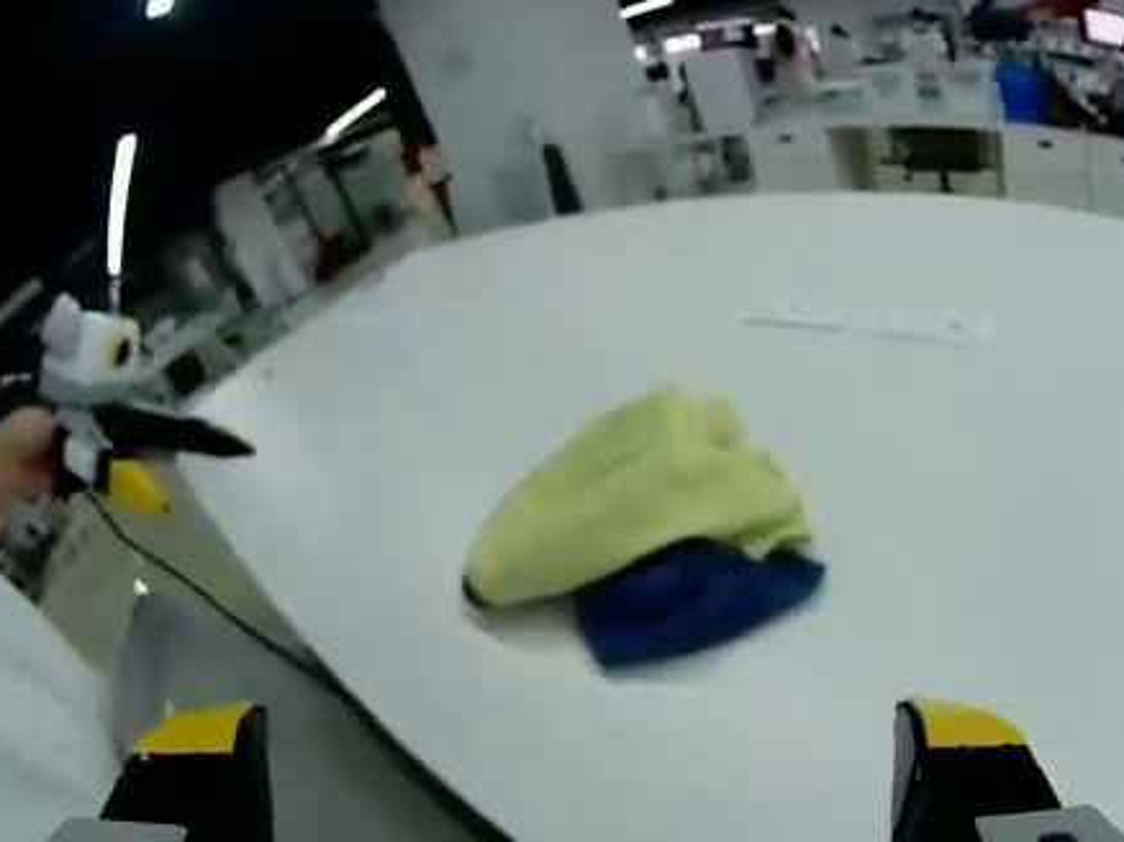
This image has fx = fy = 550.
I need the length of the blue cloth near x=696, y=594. 14.7 cm.
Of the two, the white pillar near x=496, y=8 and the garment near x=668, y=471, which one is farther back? The white pillar.
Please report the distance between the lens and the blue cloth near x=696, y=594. 31.5 cm.
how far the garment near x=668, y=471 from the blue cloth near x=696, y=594 8.0 cm.
